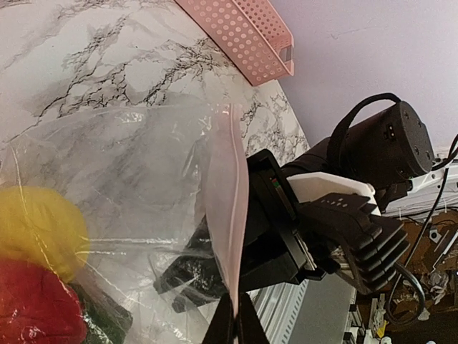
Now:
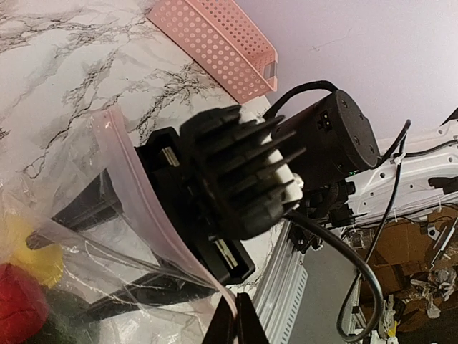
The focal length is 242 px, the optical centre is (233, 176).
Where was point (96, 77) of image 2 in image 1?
[103, 42]
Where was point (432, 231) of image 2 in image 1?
[434, 234]
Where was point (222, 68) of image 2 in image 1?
[237, 46]
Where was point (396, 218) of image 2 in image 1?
[400, 218]
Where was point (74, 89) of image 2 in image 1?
[77, 52]
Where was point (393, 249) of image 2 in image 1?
hidden
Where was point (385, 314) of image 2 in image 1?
[376, 312]
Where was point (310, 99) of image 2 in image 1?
[323, 88]
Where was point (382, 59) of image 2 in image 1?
[401, 54]
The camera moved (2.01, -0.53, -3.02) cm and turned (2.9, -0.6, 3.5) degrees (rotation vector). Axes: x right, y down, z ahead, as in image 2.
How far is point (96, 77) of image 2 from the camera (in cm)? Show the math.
Same point in image 1: (103, 42)
Lens distortion: too large to triangulate
Depth by eye ≈ 25.9 cm
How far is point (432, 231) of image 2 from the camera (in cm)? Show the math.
Same point in image 1: (434, 234)
Lens distortion: too large to triangulate
Depth by eye ≈ 69.2 cm
